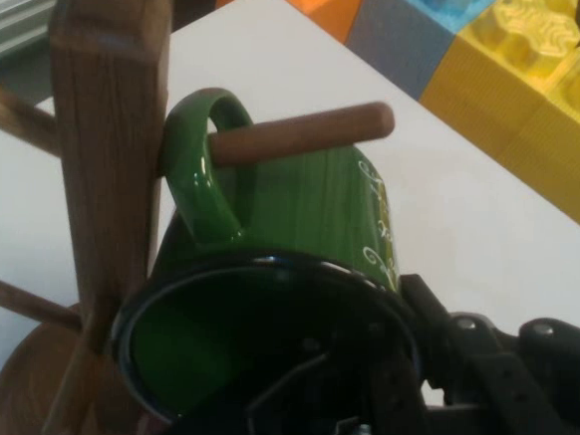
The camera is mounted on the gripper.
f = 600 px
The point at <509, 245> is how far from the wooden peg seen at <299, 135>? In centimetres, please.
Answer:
Around 42.5 cm.
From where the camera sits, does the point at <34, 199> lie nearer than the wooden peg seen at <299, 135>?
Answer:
No.
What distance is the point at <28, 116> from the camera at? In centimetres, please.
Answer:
Roughly 15.1 cm from the viewpoint.
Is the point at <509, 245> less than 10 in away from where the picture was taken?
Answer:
No.
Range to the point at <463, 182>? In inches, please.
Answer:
Roughly 21.9 in.
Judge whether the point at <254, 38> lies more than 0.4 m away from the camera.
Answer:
Yes.
